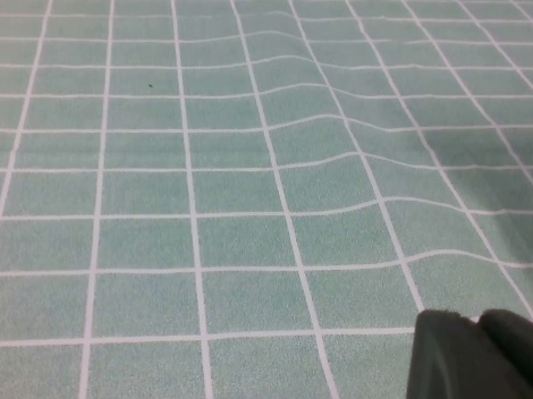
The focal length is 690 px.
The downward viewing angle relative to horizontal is 38°.
